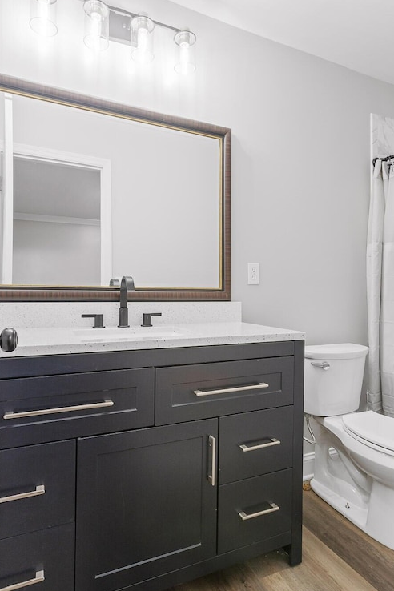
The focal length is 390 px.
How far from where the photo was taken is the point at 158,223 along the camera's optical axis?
70.9 inches

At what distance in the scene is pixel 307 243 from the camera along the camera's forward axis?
2.23m

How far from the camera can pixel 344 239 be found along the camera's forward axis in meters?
2.37

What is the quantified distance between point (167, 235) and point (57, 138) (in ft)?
2.02

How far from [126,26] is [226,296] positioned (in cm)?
129

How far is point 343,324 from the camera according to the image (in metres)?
2.36

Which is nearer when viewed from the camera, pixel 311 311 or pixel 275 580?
pixel 275 580

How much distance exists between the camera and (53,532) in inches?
43.9

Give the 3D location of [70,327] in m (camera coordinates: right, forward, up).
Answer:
(-0.51, 1.58, -0.13)

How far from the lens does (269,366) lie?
57.4 inches

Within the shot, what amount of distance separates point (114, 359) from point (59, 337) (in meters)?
0.22

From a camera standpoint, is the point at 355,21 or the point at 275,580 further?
the point at 355,21

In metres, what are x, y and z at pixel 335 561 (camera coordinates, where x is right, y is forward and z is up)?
(0.55, 1.58, -1.06)

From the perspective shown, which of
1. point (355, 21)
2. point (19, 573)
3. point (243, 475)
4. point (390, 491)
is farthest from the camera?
point (355, 21)

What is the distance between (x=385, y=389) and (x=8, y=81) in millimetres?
2431

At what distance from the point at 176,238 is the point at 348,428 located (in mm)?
1175

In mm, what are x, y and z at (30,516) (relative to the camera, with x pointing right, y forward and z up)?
(-465, 1084, -614)

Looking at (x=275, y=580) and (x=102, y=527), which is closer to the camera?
(x=102, y=527)

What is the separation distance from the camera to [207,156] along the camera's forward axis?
1.90 metres

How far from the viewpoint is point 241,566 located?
5.07ft

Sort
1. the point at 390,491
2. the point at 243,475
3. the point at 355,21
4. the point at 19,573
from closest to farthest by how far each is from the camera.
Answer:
the point at 19,573, the point at 243,475, the point at 390,491, the point at 355,21

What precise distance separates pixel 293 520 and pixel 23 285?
1.39m

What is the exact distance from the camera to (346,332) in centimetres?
237
